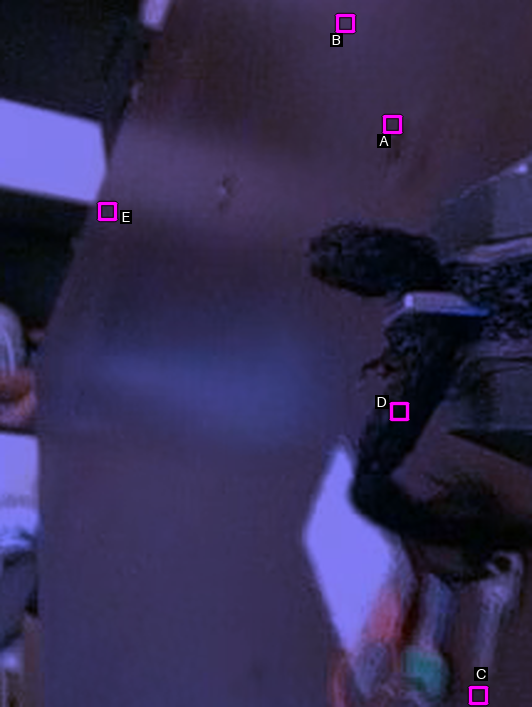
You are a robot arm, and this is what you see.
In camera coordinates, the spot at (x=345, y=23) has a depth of 50.4 centimeters.
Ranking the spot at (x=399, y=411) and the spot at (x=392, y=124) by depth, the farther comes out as the spot at (x=392, y=124).
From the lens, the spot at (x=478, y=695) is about 33.0 centimeters away.
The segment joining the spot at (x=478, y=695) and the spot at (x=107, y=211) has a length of 68.6 centimeters.
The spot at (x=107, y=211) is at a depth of 93.4 centimeters.
